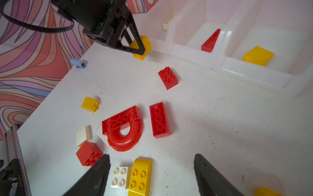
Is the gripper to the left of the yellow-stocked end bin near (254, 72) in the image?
Yes.

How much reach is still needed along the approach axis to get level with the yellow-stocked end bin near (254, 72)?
4.8 inches.

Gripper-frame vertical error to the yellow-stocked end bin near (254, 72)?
Up: 1.6 inches.

